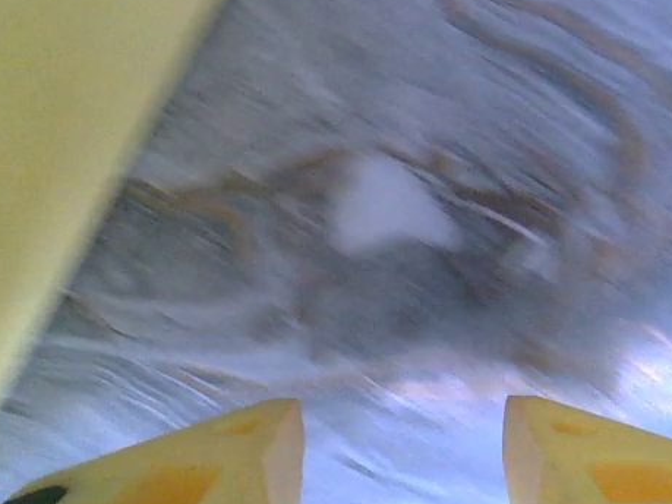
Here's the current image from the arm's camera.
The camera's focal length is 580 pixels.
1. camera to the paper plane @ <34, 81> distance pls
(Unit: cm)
Approx. 11.0cm.
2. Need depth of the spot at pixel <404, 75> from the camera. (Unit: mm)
Approx. 93mm.
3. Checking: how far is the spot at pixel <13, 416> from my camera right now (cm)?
Approx. 14.1cm.
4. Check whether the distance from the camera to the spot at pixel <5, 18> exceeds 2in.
Yes.
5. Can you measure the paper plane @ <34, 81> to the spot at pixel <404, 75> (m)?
Approx. 0.069m.
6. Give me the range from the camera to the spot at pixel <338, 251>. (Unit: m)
Approx. 0.107m.
